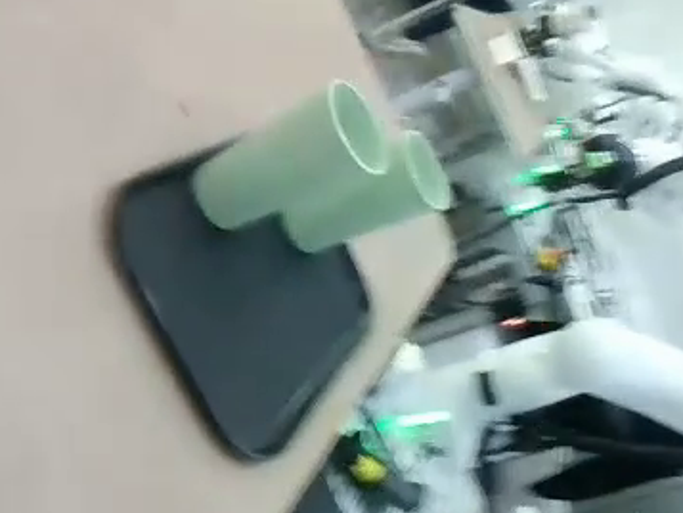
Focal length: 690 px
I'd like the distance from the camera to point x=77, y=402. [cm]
42.4 centimeters
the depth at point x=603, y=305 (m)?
2.514 meters
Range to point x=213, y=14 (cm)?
75.6 centimeters
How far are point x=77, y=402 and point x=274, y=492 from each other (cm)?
20.8 centimeters
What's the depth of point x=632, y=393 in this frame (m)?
0.904 meters
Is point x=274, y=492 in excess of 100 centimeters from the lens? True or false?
false
